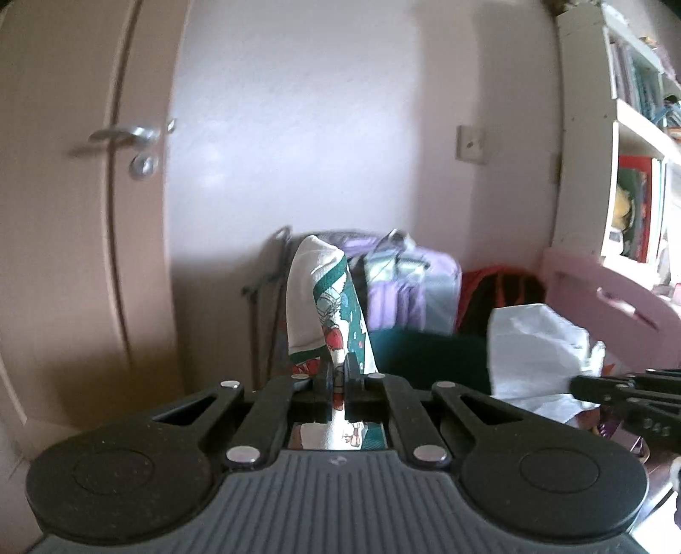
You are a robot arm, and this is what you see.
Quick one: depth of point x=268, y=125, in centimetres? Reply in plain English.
Measured from the camera, point x=268, y=125 is 63.3 cm away.
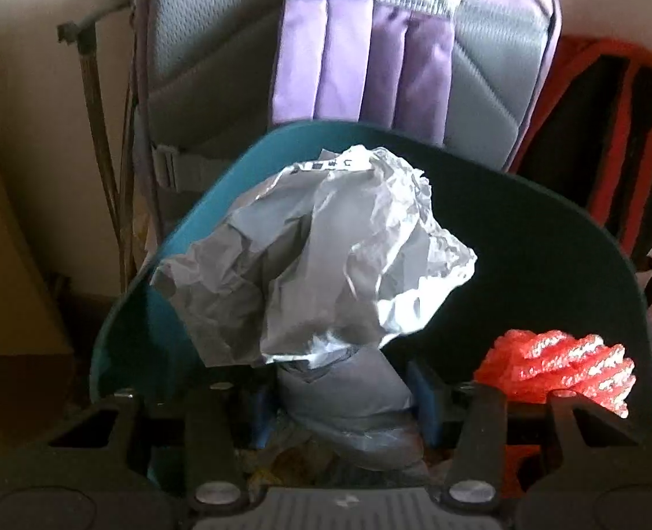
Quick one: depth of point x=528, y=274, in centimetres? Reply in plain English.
Measured from the camera, point x=528, y=274 is 26.4 cm away.
